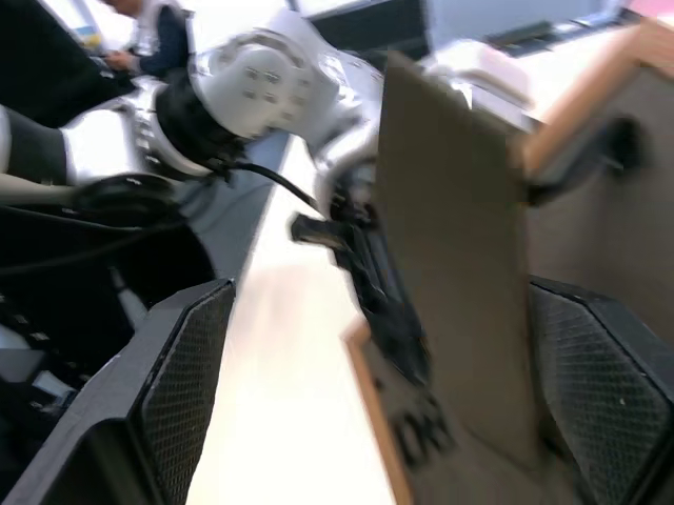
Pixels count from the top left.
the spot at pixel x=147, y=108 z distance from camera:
27 centimeters.
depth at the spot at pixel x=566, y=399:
8 centimeters.
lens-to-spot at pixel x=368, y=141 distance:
20 centimeters.
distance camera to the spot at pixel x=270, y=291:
40 centimeters.
